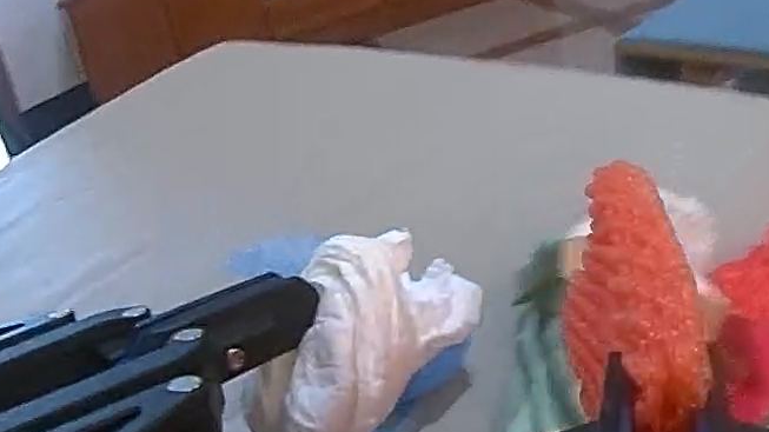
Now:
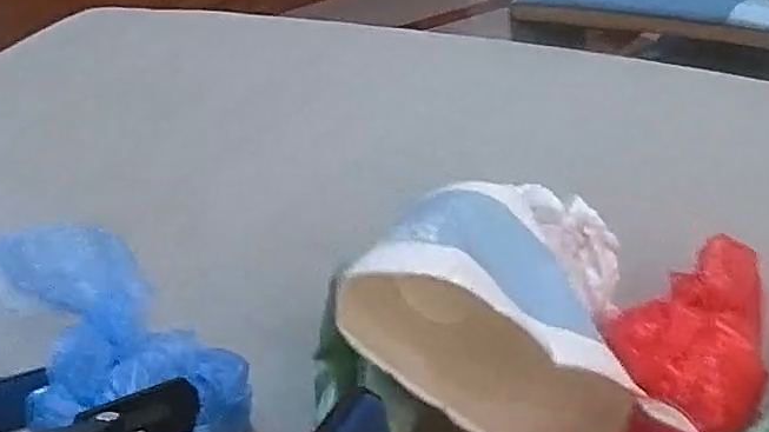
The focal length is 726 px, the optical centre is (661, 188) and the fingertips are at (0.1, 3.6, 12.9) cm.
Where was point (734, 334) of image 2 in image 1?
out of view
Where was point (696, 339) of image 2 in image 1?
[764, 282]
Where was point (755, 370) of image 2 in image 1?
out of view
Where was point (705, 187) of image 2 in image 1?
out of view
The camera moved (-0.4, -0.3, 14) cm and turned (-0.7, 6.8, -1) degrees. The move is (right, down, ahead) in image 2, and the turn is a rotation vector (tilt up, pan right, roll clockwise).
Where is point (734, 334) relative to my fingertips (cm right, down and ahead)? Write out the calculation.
In image 1: out of view, so can't triangulate
Estimated depth ≈ 22.5 cm
Right of the camera = (x − centre x) × depth / focal length = (734 − 661) × 22.5 / 726 = 2.3 cm
Down from the camera = (y − centre y) × depth / focal length = (334 − 188) × 22.5 / 726 = 4.5 cm
Offset = (right, down, depth) − fingertips = (2.3, 4.5, 22.5) − (0.1, 3.6, 12.9) = (2.2, 0.9, 9.6) cm
Between the fingers? no
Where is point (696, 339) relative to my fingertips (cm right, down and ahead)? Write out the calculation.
In image 1: (764, 282)
Lens distortion: small
With the camera's turn undone = (764, 282) rotated by (0.7, -6.8, 1) degrees = (676, 273)
Shift in y = 273 − 339 = -66 px
Pixels from centre = 273 − 188 = 85 px
Depth = (focal length × move down − pixels from centre × move ahead) / shift = (726 × (-0.3) − 85 × 14) / (-66) = (-217.8 − 1190) / (-66) = -1407.8 / (-66) = 21.3 cm
Right of the camera = (x − centre x) × depth / focal length = (696 − 661) × 21.3 / 726 = 1.0 cm
Down from the camera = (y − centre y) × depth / focal length = (339 − 188) × 21.3 / 726 = 4.4 cm
Offset = (right, down, depth) − fingertips = (1.0, 4.4, 21.3) − (0.1, 3.6, 12.9) = (0.9, 0.8, 8.4) cm
Between the fingers? no
